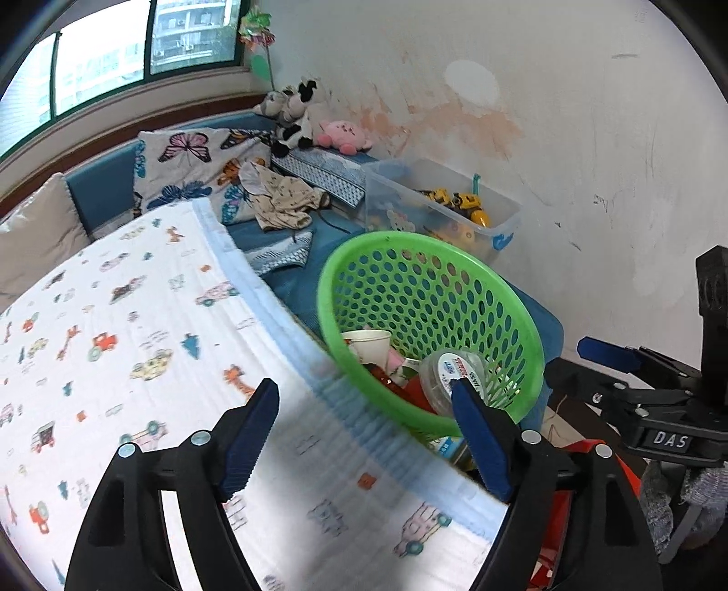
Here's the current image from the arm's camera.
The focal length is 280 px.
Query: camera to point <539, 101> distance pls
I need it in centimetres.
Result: 50.6 centimetres.
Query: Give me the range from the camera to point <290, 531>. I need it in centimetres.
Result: 14.0 centimetres.
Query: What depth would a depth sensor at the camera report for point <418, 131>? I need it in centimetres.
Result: 84.9 centimetres.
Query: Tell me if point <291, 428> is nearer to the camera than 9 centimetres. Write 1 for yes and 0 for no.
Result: 0
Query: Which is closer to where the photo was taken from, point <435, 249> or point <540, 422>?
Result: Point <435, 249>.
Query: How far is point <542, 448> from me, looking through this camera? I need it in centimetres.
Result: 6.4 centimetres.
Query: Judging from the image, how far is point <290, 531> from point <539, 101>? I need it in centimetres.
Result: 99.2 centimetres.
